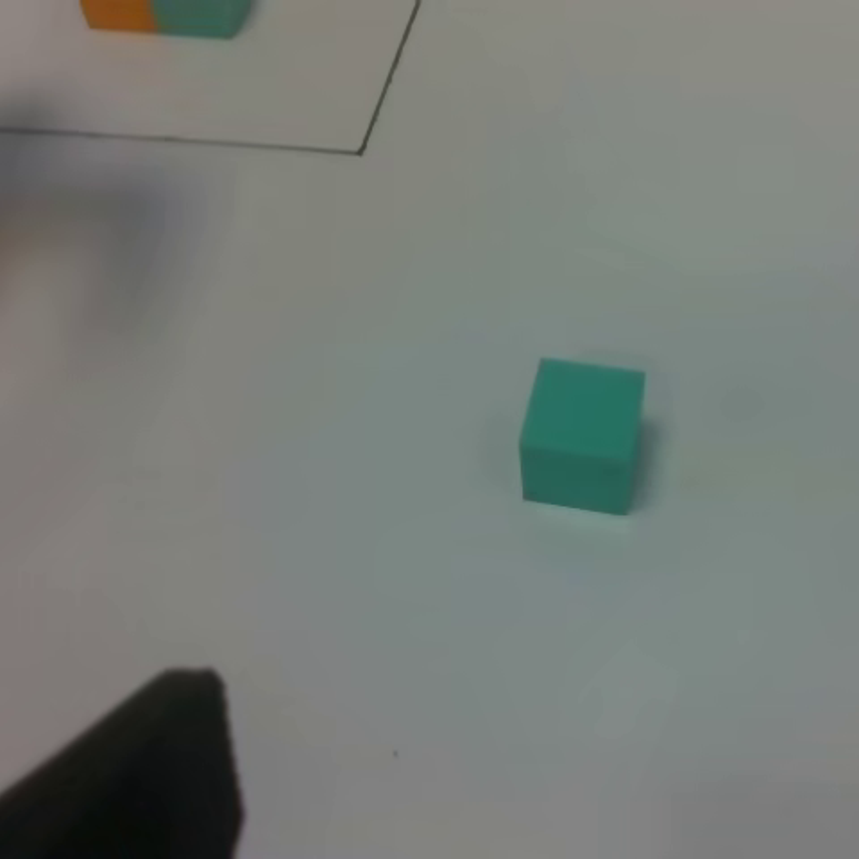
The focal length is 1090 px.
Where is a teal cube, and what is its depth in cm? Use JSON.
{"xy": [584, 435], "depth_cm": 39.1}
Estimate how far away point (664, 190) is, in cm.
52.9
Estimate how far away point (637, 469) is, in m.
0.43
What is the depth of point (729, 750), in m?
0.36
